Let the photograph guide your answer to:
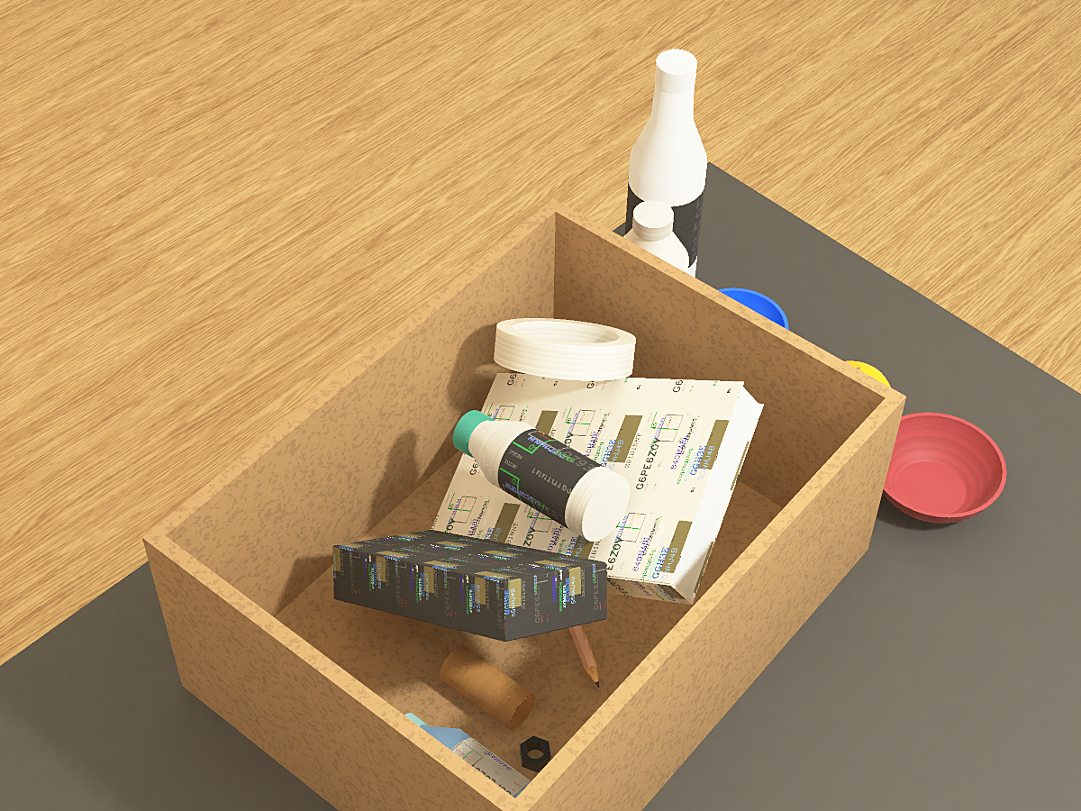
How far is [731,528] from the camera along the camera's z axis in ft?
4.237

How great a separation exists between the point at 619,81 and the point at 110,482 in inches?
45.89

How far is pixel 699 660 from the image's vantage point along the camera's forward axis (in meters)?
1.077

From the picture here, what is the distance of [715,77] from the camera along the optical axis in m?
3.070

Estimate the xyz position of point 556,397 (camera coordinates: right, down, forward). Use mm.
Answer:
(11, -5, 1250)

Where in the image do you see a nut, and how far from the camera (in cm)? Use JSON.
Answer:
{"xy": [534, 745], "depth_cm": 116.5}

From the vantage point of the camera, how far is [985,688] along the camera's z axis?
1207 mm

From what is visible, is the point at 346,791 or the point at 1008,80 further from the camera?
the point at 1008,80

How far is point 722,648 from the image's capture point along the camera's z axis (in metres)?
1.105

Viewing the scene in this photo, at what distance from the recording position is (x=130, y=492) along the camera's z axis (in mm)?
2454

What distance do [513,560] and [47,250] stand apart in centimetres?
184.4

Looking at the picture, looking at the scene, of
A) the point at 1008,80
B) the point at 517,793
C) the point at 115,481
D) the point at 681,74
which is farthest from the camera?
the point at 1008,80

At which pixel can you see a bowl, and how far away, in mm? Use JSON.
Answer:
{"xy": [943, 469], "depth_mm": 1329}

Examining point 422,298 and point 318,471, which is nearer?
point 318,471

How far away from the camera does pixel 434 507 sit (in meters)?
1.302

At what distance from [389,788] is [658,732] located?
168 millimetres

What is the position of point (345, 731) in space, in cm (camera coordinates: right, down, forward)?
(-11.6, 19.4, 104.3)

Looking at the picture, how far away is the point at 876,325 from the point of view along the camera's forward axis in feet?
4.699

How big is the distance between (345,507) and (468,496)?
88mm
